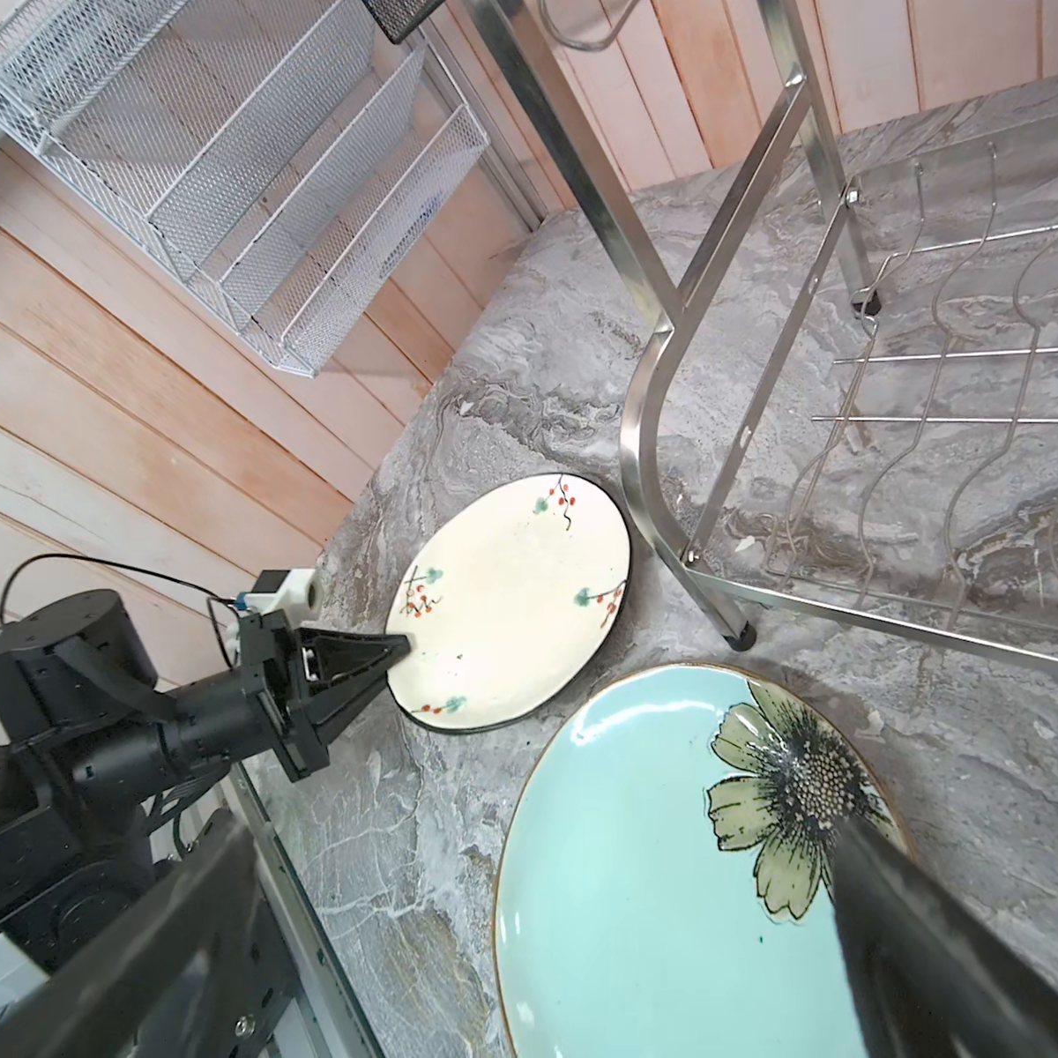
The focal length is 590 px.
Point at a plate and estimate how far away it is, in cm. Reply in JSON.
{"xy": [509, 597], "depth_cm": 44.7}
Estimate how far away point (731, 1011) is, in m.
0.245
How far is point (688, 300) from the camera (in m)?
0.261
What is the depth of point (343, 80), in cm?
60.2
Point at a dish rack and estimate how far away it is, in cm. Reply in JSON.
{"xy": [233, 122], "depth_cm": 54.5}
